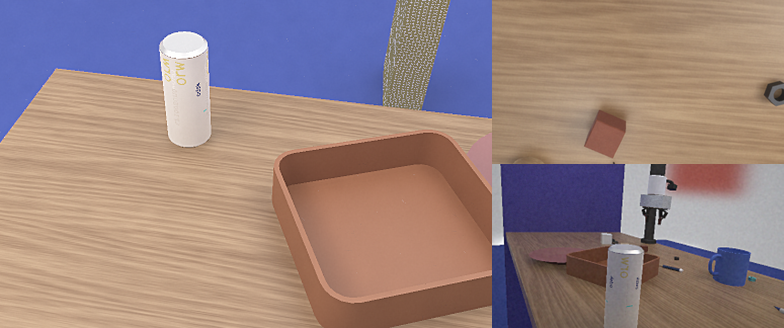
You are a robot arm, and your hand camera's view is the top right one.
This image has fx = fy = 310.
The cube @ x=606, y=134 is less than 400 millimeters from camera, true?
Yes.
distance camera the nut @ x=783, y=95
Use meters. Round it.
0.29
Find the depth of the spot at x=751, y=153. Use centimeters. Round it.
31
